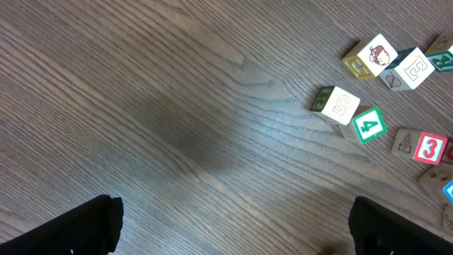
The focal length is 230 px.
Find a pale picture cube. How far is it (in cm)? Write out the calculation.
Position in the image: (373, 53)
Endpoints: (357, 44), (382, 70)
Size in pixels = sqrt((382 - 357)**2 + (70 - 44)**2) = 36 px
True size ~ 3.6 cm
Distance from the camera = focal length * true size / size in pixels = 230 * 3.6 / 36 = 23.0 cm
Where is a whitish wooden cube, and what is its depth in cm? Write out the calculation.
Position in the image: (411, 68)
Endpoints: (396, 59), (419, 84)
Size in pixels = sqrt((419 - 396)**2 + (84 - 59)**2) = 34 px
True size ~ 3.3 cm
Distance from the camera = focal length * true size / size in pixels = 230 * 3.3 / 34 = 22.3 cm
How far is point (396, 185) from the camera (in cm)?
27.2
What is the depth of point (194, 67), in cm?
24.4
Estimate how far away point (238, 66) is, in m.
0.246
